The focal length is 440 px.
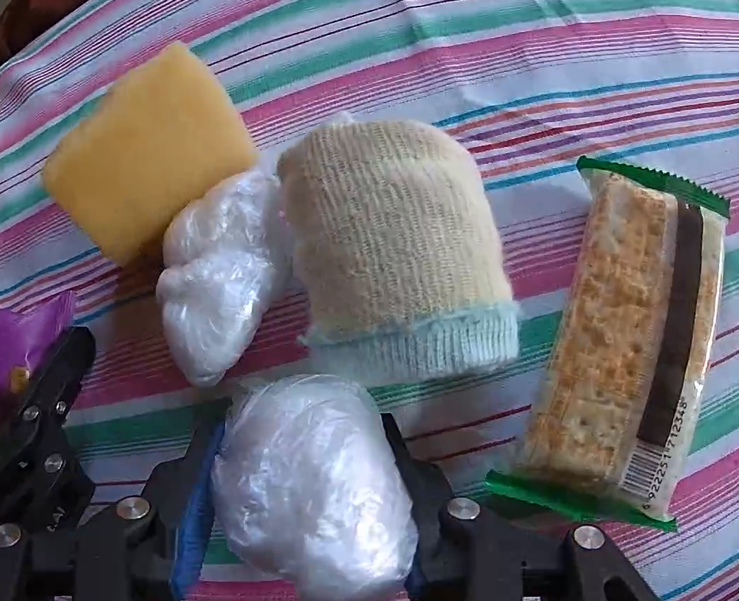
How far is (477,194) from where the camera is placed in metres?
0.106

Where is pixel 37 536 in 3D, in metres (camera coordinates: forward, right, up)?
(0.057, -0.063, -0.047)

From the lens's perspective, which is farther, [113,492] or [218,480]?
[113,492]

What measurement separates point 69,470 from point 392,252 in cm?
11.2

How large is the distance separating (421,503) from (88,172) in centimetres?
12.7

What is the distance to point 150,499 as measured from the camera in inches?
2.92

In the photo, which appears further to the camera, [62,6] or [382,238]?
[62,6]

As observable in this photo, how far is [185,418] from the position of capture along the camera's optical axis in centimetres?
13.6

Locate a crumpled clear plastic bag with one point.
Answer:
[313,506]

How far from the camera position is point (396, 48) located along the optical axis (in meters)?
0.164

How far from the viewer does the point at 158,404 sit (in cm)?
13.9

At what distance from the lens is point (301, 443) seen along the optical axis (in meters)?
0.088

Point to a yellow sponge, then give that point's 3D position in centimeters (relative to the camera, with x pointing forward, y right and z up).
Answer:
(150, 162), at (11.8, -6.6, 4.4)

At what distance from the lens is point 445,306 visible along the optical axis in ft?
0.314

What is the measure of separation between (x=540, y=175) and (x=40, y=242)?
0.734 ft

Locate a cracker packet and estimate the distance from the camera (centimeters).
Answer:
[632, 339], 10.1 centimeters

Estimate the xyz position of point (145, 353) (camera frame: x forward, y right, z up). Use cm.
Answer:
(14.6, -8.3, -2.0)

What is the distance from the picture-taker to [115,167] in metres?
0.112

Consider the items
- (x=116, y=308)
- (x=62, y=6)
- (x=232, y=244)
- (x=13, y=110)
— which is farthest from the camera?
(x=62, y=6)

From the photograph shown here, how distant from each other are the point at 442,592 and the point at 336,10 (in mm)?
222

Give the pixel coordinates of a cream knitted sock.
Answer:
(398, 254)
